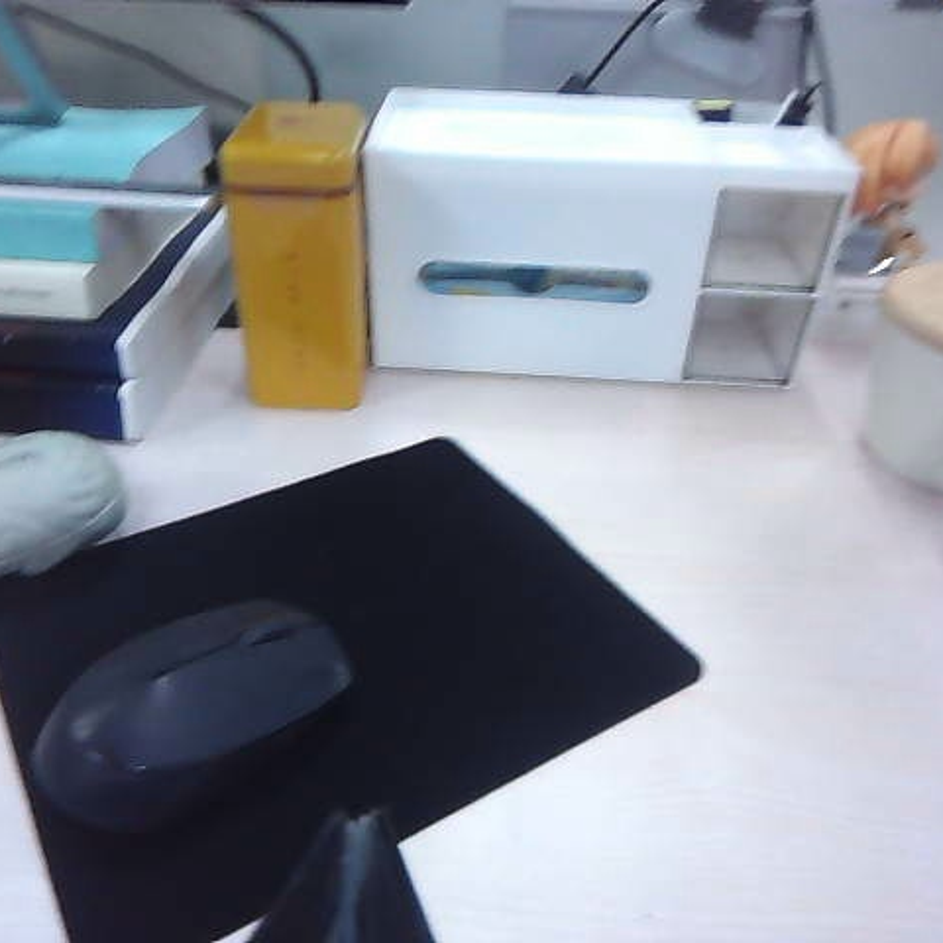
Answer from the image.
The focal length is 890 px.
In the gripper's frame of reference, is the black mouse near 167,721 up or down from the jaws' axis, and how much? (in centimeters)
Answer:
It's 11.9 cm down.
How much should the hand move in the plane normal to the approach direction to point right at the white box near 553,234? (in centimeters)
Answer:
Move 5.8 cm right and 5.3 cm down.
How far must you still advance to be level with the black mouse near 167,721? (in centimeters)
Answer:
The black mouse near 167,721 is 12.2 cm ahead.
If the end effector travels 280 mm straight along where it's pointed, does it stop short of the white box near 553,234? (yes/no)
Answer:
yes
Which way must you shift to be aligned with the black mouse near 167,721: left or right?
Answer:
My answer: left.
